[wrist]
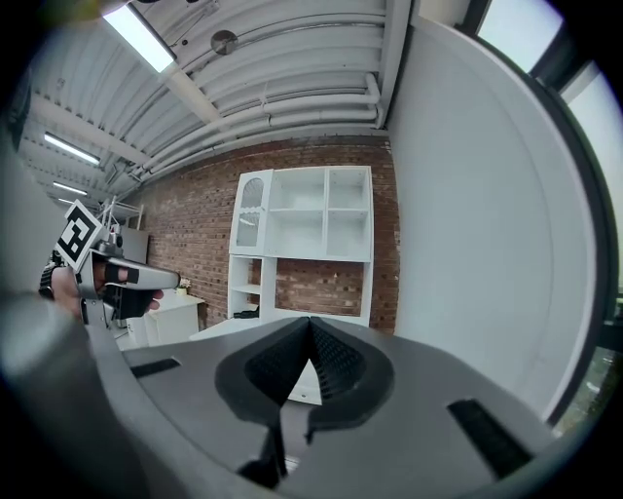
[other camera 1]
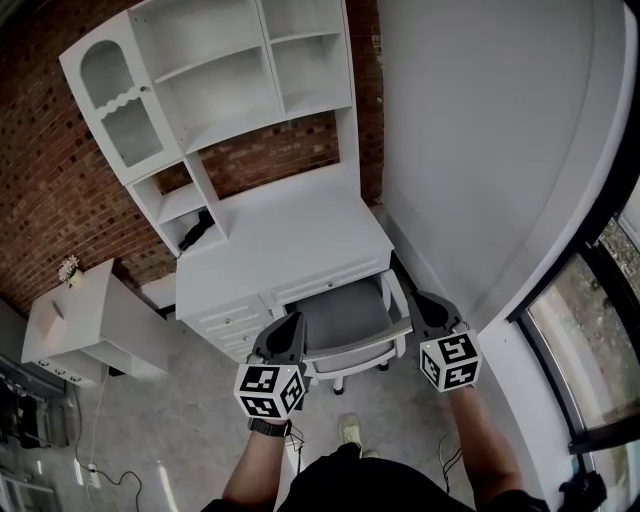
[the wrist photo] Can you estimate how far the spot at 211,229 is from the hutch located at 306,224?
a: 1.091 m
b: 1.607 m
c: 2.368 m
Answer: a
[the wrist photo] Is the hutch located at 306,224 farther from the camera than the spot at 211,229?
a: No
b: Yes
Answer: a
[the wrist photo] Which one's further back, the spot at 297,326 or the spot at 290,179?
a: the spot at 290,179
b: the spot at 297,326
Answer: a
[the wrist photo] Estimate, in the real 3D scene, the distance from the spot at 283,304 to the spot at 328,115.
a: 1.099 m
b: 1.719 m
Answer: b
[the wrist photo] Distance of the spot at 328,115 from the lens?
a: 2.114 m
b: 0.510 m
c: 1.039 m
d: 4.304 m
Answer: c
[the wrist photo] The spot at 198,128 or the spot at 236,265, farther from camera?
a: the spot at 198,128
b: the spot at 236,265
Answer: a
